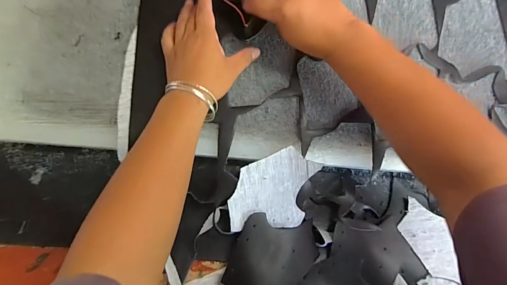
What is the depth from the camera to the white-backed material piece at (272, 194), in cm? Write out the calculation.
Opposite edges: (289, 146), (289, 227)
Actual span across the view ≈ 10.9 cm
Span in pixels = 227 - 146 = 81 px
Focal length ≈ 300 px
Distance from the camera = focal length × actual span / span in pixels = 300 × 10.9 / 81 = 40.4 cm
